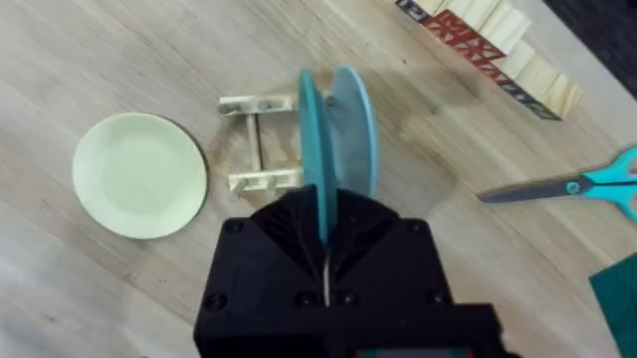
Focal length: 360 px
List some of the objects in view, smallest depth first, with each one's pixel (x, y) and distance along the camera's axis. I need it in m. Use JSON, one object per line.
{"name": "wooden block", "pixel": [506, 25], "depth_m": 0.274}
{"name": "wooden block", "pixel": [448, 27], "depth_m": 0.297}
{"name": "wooden block", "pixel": [522, 54], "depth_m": 0.308}
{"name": "wooden block", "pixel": [246, 104], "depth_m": 0.310}
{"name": "wooden block", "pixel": [536, 78], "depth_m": 0.313}
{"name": "wooden block", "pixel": [563, 95], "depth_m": 0.317}
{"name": "wooden block", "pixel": [489, 70], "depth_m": 0.323}
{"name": "wooden block", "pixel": [287, 177], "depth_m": 0.327}
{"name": "pale green plate", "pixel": [137, 175], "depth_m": 0.329}
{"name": "wooden block", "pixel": [514, 89], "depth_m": 0.330}
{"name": "teal scissors", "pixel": [616, 182], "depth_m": 0.358}

